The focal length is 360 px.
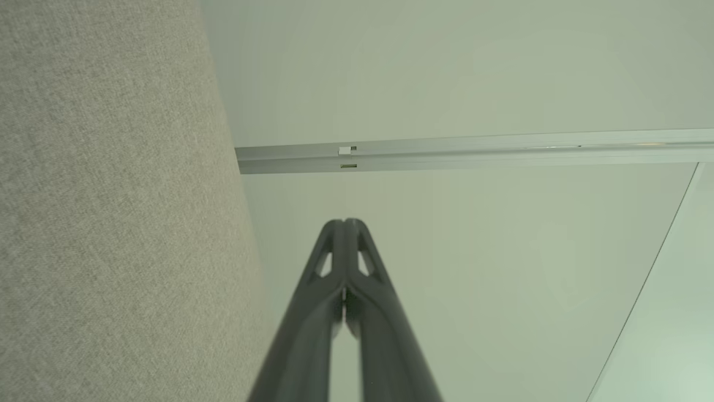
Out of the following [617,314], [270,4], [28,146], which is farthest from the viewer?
[617,314]

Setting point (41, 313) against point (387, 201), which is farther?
point (387, 201)

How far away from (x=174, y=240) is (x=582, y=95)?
72.2cm

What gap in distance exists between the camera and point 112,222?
19.0 centimetres

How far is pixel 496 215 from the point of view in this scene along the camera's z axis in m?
0.789

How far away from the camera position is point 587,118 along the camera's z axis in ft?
2.278

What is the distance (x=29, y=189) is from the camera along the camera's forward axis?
14.2 cm

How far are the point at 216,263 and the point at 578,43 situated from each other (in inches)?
26.72

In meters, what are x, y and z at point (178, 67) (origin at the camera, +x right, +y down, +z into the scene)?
(-0.137, -0.104, 0.271)

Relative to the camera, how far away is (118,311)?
19.1 cm

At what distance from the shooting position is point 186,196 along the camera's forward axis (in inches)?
10.81

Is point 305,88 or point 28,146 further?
point 305,88

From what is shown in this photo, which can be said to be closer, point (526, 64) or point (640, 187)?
point (526, 64)

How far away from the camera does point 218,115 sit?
34.7 centimetres

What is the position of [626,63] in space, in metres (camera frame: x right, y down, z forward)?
(0.472, -0.241, 0.649)

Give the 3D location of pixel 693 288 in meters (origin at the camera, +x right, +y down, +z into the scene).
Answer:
(0.823, 0.214, 0.888)

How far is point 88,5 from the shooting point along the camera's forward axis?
0.179 m

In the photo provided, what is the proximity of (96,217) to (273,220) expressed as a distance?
2.016 feet

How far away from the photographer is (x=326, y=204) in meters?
0.775

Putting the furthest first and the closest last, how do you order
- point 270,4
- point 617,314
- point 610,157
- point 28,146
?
1. point 617,314
2. point 610,157
3. point 270,4
4. point 28,146

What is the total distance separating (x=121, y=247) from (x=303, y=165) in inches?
21.41

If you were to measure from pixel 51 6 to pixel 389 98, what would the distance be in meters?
0.564

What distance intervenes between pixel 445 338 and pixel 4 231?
3.186 ft
